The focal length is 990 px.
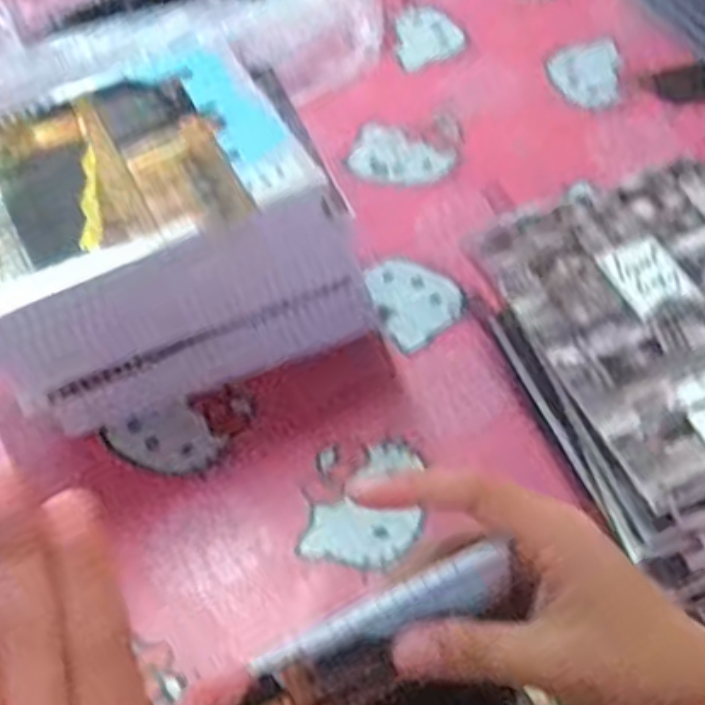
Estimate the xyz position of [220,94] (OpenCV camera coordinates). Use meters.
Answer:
(-0.074, -0.143, 0.578)

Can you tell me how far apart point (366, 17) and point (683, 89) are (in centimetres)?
25.7

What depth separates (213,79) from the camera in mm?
588

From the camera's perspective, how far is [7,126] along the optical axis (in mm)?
568

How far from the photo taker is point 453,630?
345mm

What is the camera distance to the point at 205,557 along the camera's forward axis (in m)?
0.54

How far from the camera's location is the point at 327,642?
0.34 metres

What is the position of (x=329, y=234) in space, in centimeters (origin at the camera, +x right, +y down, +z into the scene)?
(-1.2, -6.3, 54.7)

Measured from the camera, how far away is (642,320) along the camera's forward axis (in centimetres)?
51.0

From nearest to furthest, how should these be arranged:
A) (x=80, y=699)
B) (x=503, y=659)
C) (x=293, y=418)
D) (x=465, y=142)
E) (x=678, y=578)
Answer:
(x=80, y=699)
(x=503, y=659)
(x=678, y=578)
(x=293, y=418)
(x=465, y=142)

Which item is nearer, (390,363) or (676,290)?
(676,290)

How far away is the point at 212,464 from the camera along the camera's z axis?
58.2 cm

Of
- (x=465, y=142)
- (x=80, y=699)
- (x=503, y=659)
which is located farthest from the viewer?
(x=465, y=142)

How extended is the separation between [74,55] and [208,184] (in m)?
0.26

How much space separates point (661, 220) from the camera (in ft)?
1.82

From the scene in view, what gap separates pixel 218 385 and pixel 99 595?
324 millimetres

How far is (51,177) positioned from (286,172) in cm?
12.5

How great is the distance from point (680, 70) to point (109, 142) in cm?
44.0

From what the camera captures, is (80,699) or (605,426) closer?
(80,699)

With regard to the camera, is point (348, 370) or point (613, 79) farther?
point (613, 79)

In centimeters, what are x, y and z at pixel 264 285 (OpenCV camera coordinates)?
(-4.7, -3.5, 54.1)

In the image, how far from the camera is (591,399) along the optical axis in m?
0.48

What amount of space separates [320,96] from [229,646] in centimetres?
45.7
